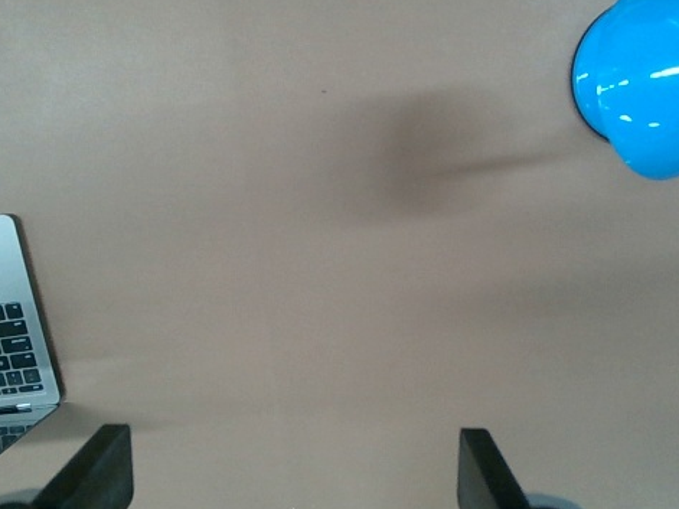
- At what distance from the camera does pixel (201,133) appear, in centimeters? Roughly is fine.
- 55 cm
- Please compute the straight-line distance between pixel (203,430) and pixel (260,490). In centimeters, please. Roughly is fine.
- 10 cm
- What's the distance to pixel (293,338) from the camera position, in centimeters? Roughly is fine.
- 60 cm
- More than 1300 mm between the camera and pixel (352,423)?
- no
